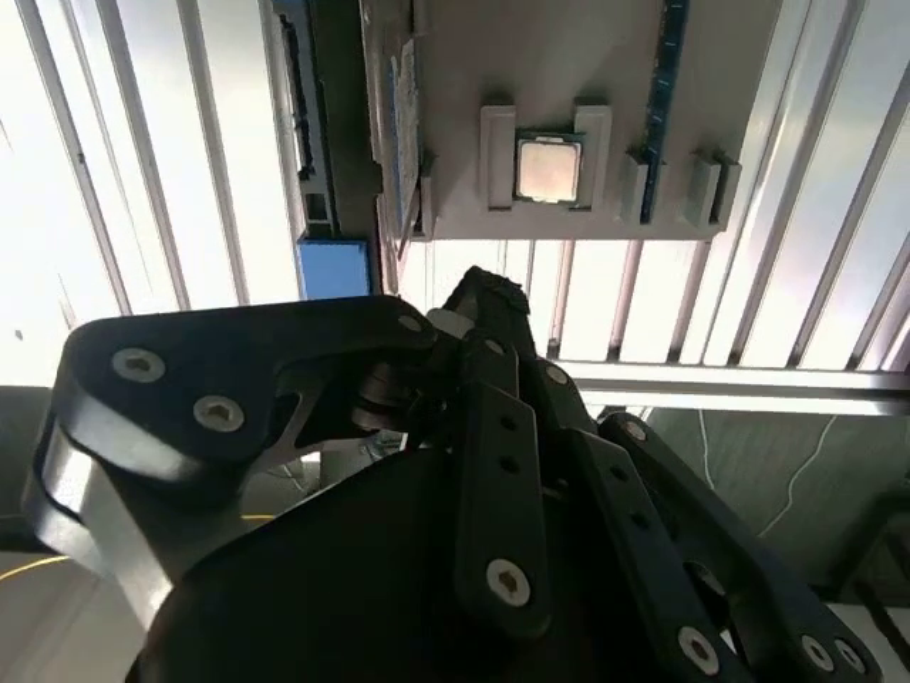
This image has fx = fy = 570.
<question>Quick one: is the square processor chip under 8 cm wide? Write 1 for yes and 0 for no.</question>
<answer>1</answer>
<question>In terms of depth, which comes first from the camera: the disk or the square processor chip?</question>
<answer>Out of the disk and the square processor chip, closest to the camera is the disk.</answer>
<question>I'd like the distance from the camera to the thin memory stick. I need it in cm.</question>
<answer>The camera is separated from the thin memory stick by 26.7 cm.</answer>
